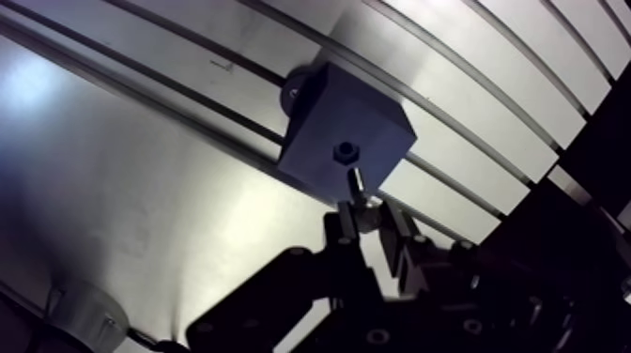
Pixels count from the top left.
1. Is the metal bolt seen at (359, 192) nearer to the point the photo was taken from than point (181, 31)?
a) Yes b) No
a
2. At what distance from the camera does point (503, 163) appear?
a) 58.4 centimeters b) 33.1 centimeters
b
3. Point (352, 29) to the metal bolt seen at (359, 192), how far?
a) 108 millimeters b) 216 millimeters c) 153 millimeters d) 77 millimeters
c
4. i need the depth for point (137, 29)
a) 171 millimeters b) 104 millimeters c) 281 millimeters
c
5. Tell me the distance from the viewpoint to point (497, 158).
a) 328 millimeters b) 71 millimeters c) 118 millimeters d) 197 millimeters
a
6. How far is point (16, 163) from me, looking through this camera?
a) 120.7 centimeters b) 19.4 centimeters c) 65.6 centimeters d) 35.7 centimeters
d
